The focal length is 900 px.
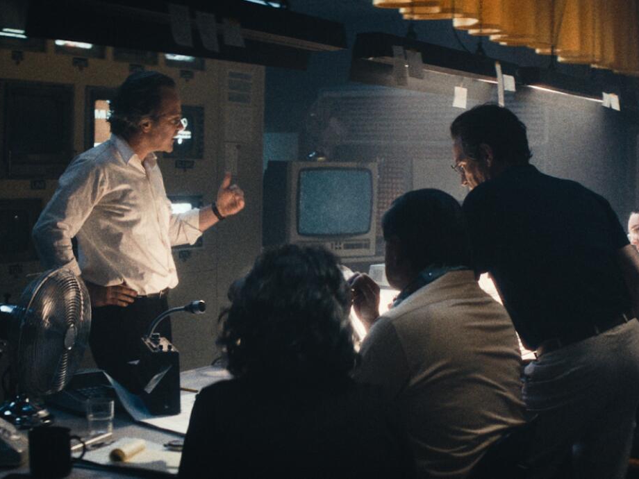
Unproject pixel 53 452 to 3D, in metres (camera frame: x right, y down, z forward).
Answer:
(-0.48, 0.39, 1.63)

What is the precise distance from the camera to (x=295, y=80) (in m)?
7.17

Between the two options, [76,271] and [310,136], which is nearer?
[76,271]

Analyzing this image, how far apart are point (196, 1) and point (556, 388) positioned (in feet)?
4.29

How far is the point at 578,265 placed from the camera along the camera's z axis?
2.33 m

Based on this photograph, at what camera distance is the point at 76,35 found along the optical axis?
6.40 feet

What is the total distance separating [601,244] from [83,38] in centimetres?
141

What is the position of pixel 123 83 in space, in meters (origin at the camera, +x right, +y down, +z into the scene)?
(-0.61, -0.49, 2.81)

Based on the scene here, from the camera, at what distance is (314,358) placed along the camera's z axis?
4.41 ft

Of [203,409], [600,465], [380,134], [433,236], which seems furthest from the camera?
[380,134]

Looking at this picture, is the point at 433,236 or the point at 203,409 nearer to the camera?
the point at 203,409

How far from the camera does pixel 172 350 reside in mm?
2105

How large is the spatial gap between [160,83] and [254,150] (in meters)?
1.80

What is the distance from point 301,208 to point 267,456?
133 inches

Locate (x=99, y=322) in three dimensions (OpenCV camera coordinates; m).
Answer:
(-0.69, 0.26, 2.80)

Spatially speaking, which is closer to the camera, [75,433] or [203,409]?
[203,409]

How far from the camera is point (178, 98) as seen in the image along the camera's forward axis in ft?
9.46

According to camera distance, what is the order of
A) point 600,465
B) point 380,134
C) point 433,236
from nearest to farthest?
point 433,236, point 600,465, point 380,134

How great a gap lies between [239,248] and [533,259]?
7.97ft

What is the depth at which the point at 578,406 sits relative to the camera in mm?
2290

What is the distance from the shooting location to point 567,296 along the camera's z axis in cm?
233

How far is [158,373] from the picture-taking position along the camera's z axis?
2.09 meters

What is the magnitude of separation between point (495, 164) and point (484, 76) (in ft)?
3.16
